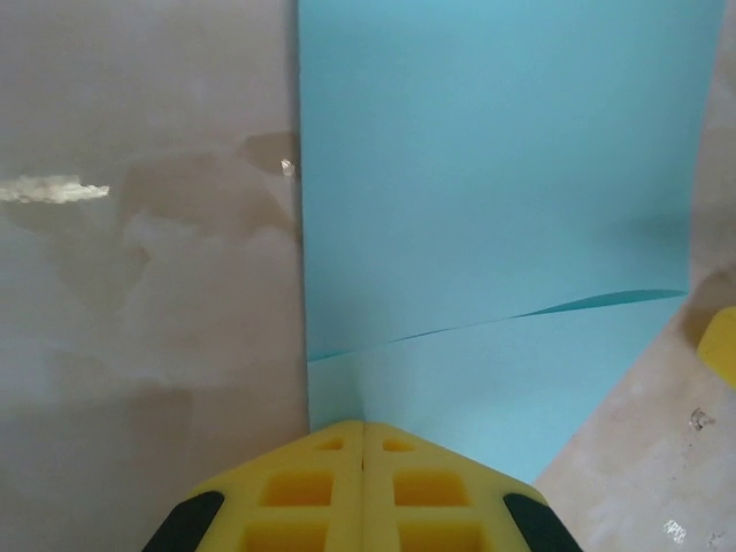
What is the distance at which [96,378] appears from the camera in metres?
0.075

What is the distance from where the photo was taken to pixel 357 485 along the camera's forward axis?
0.066m

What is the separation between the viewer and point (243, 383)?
0.275ft

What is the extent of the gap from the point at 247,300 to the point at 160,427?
1.10 inches

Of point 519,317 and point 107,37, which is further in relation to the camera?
point 519,317

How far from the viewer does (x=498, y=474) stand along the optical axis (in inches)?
2.74

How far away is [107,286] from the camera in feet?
0.237

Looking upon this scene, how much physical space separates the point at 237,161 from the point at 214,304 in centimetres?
2.5

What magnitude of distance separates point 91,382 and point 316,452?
40 mm

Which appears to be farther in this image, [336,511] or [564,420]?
[564,420]

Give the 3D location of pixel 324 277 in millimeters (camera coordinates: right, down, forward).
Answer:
(-7, 0, 84)

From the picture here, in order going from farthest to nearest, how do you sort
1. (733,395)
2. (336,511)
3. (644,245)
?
(733,395) → (644,245) → (336,511)

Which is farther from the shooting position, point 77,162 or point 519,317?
point 519,317

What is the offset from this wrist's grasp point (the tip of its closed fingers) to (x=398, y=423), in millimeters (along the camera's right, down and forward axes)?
(7, -4, 2)

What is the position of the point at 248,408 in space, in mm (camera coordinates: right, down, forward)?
(-21, 24, 85)

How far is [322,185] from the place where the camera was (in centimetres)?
8.0

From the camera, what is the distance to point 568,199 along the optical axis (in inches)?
3.86

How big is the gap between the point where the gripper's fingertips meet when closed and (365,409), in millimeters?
8

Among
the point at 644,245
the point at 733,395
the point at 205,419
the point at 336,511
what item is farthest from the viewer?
the point at 733,395

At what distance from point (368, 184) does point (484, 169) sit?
0.025 metres

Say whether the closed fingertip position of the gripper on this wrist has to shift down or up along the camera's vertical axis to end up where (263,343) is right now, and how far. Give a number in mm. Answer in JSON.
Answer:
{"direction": "up", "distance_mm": 23}

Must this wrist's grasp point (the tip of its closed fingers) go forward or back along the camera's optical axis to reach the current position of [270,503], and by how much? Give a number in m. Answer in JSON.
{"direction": "back", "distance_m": 0.023}

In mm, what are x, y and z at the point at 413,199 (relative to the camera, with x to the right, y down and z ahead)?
(10, -15, 86)

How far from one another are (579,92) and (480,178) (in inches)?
1.12

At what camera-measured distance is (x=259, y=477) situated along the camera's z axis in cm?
6.9

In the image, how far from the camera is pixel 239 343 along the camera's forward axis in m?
0.082

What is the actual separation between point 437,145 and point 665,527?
14.2 cm
